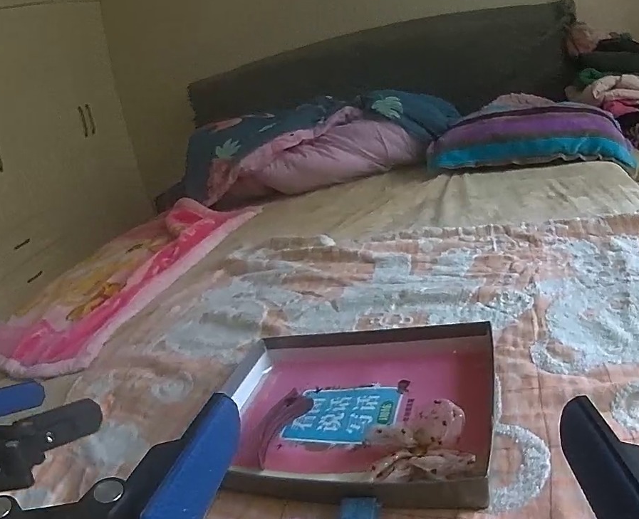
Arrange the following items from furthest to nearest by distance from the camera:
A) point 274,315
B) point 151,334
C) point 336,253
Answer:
point 336,253 > point 151,334 > point 274,315

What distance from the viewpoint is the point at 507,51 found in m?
1.79

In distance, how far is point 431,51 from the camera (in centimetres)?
193.7

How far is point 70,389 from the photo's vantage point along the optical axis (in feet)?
2.21

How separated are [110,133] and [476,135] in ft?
8.46

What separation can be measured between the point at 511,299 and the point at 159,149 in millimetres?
2862

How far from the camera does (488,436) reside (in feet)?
1.14

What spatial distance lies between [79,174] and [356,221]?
2.30m

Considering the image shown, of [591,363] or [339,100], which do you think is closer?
[591,363]

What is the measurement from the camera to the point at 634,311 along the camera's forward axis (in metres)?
0.44

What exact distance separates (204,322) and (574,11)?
2.12 meters

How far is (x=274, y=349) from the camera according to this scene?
58.0 centimetres

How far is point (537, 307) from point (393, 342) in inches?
7.87

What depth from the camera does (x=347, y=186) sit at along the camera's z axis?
1461 mm

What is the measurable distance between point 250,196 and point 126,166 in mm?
1827

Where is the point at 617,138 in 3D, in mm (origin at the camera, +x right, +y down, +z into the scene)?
(871, -384, 1054)

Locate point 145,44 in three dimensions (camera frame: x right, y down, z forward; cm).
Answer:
(-126.8, -147.9, 261.9)

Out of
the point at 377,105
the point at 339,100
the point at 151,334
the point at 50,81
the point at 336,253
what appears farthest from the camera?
the point at 50,81

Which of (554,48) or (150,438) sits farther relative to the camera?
(554,48)

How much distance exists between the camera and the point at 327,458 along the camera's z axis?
392mm

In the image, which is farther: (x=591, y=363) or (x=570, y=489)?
(x=591, y=363)

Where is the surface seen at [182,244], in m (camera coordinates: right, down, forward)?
(-0.387, -0.045, 1.193)

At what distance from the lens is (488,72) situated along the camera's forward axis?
1846mm
